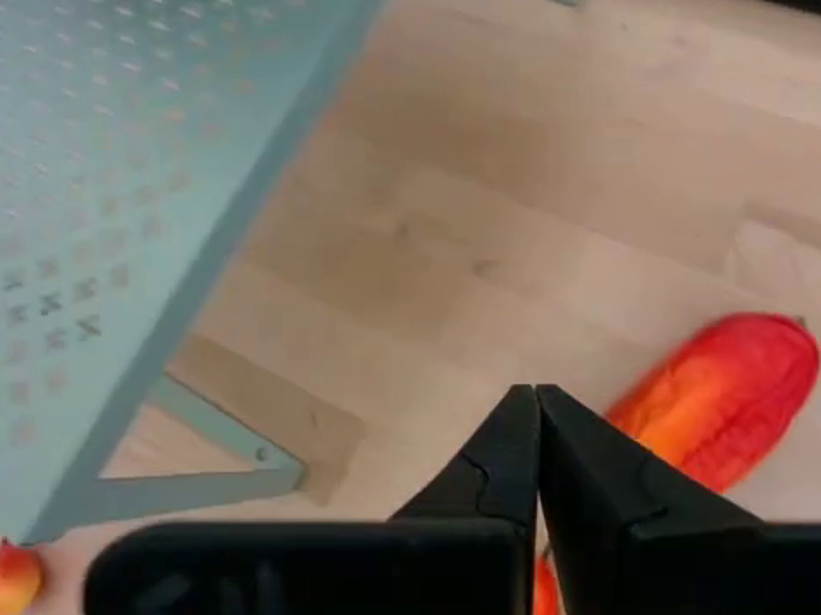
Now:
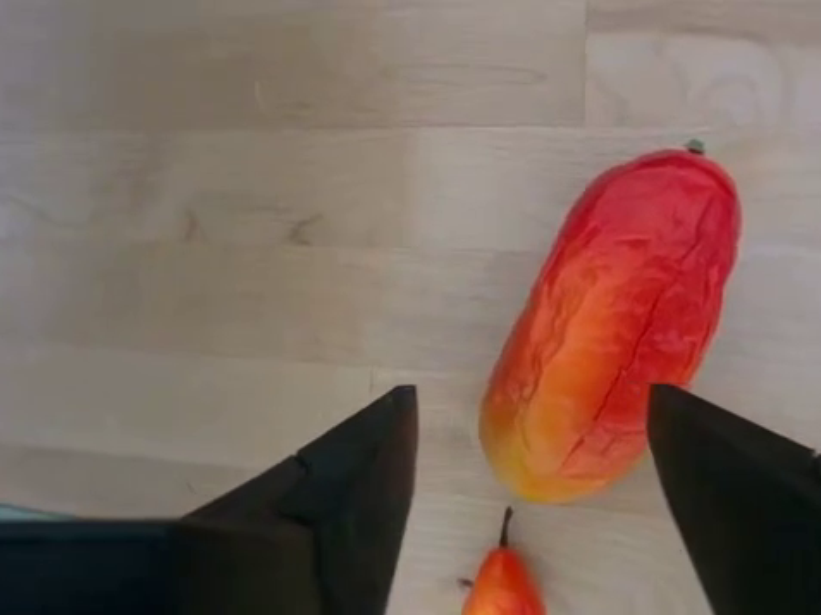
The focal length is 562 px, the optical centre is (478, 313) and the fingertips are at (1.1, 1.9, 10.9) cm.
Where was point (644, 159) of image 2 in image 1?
[765, 313]
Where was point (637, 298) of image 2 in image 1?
[733, 401]
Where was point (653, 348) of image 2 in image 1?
[731, 440]
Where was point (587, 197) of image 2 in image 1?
[715, 324]
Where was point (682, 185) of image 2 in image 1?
[787, 341]
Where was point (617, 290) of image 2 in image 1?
[720, 391]
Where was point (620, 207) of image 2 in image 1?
[737, 339]
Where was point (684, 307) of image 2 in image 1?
[761, 419]
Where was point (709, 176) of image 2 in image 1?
[808, 343]
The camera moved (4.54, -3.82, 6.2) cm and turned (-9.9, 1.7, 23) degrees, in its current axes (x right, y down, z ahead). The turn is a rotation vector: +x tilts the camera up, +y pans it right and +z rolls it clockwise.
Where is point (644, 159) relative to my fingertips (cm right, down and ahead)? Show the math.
Same point in image 1: (765, 313)
Lens distortion: small
Corrected for the turn = (765, 313) rotated by (9.9, -1.7, -23) degrees = (711, 106)
Parallax in x = 711 - 644 = 67 px
Pixels from centre = 711 - 478 = 233 px
Depth = (focal length * move right - pixels from centre * move ahead) / parallax = (562 * 4.54 - 233 * 6.2) / 67 = (2551.48 - 1444.6) / 67 = 1106.88 / 67 = 16.5 cm
Right of the camera = (x - centre x) * depth / focal length = (644 - 478) * 16.5 / 562 = 4.9 cm
Down from the camera = (y - centre y) * depth / focal length = (159 - 313) * 16.5 / 562 = -4.5 cm
Offset = (right, down, depth) - fingertips = (4.9, -4.5, 16.5) - (1.1, 1.9, 10.9) = (3.8, -6.4, 5.6) cm
Between the fingers? no
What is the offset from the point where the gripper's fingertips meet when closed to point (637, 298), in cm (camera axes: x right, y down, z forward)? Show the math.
Same point in image 1: (733, 401)
Lens distortion: small
Corrected for the turn = (733, 401) rotated by (9.9, -1.7, -23) degrees = (709, 203)
Parallax in y = 203 - 298 = -95 px
Pixels from centre = 203 - 313 = -110 px
Depth = (focal length * move down - pixels from centre * move ahead) / parallax = (562 * (-3.82) - (-110) * 6.2) / (-95) = (-2146.84 - (-682)) / (-95) = -1464.84 / (-95) = 15.4 cm
Right of the camera = (x - centre x) * depth / focal length = (637 - 478) * 15.4 / 562 = 4.4 cm
Down from the camera = (y - centre y) * depth / focal length = (298 - 313) * 15.4 / 562 = -0.4 cm
Offset = (right, down, depth) - fingertips = (4.4, -0.4, 15.4) - (1.1, 1.9, 10.9) = (3.3, -2.3, 4.5) cm
Between the fingers? no
